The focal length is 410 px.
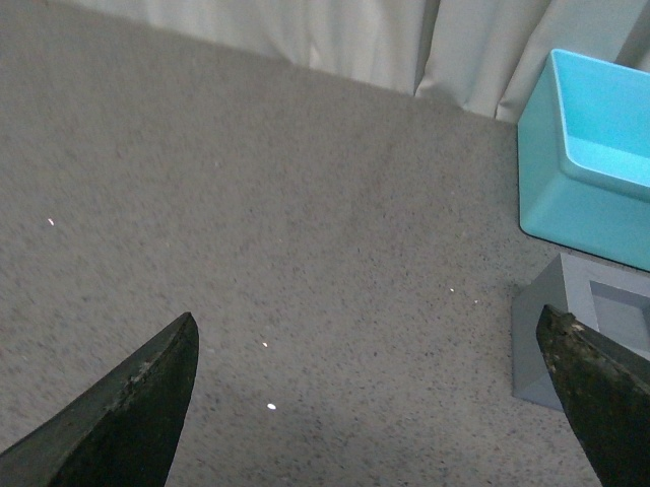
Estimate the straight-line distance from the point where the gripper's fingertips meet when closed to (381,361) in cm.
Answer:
23.4

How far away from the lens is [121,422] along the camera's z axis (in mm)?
68

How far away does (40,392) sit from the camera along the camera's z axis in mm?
276

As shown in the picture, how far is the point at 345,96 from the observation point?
566 millimetres

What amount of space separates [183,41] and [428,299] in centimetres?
53.1

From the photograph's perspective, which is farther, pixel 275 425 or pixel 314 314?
pixel 314 314

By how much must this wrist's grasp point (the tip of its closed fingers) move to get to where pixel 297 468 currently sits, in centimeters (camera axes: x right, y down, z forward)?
(-2.8, 12.6, 16.5)

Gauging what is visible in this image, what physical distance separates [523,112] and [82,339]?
57.3 centimetres

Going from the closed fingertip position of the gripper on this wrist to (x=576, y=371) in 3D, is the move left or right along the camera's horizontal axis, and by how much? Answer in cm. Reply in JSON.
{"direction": "right", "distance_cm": 4.4}

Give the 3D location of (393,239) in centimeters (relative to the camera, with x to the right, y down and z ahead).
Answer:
(6.9, -1.0, 40.7)

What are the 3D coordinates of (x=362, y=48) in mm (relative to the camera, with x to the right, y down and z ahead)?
(53, -282, 563)

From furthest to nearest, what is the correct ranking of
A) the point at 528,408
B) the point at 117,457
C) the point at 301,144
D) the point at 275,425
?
the point at 301,144, the point at 528,408, the point at 275,425, the point at 117,457

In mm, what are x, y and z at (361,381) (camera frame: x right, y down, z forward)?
(28, 101, 310)

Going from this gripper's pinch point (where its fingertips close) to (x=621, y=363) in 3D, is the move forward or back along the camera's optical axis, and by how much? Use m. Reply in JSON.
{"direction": "back", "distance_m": 0.025}

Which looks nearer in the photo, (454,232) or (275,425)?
(275,425)

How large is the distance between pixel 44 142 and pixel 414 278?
1.360 ft

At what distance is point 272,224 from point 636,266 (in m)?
0.381

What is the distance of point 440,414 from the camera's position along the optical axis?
301mm

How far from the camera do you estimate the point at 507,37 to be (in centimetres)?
51.5

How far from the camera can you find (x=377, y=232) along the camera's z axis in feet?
1.345

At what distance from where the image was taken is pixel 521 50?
522mm

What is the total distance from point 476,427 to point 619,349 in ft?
0.819

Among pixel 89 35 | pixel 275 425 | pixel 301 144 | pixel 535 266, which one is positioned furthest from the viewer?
pixel 89 35

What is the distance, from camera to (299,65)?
60.5 centimetres

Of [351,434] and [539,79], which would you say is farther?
[539,79]

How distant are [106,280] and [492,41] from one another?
52.7 centimetres

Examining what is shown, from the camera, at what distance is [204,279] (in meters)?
0.350
